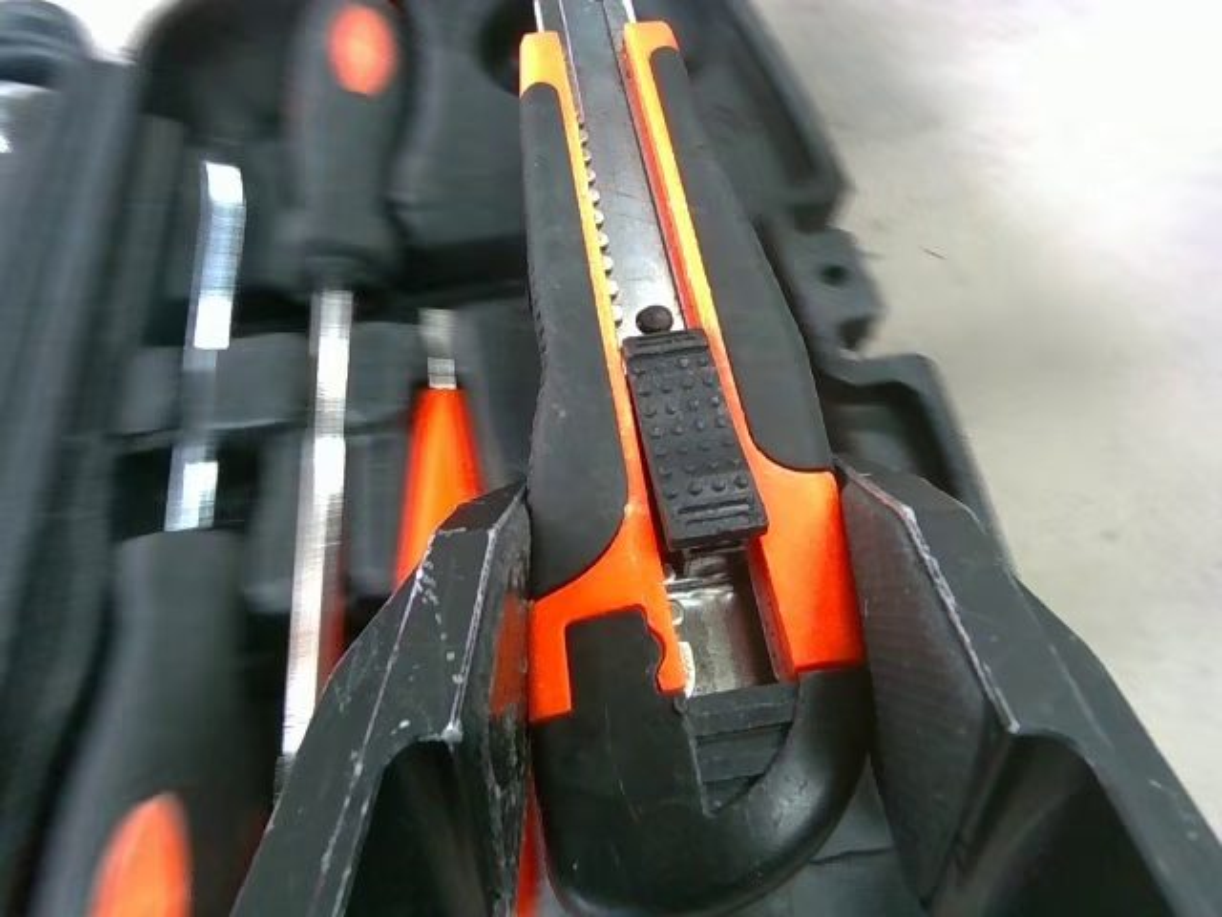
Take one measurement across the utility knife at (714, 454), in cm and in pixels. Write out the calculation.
Actual size ≈ 3.5 cm
Endpoints: (533, 458), (831, 453)
Size in pixels = √((831 − 533)² + (458 − 453)²) = 298 px
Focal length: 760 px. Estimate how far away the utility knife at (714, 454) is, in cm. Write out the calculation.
Depth = focal length × actual size ÷ size in pixels = 760 × 3.5 ÷ 298 = 8.9 cm
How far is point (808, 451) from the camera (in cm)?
8.8
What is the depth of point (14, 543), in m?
0.107
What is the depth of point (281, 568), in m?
0.112
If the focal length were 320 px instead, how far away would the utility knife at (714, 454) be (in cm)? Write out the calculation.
Depth = focal length × actual size ÷ size in pixels = 320 × 3.5 ÷ 298 = 3.8 cm
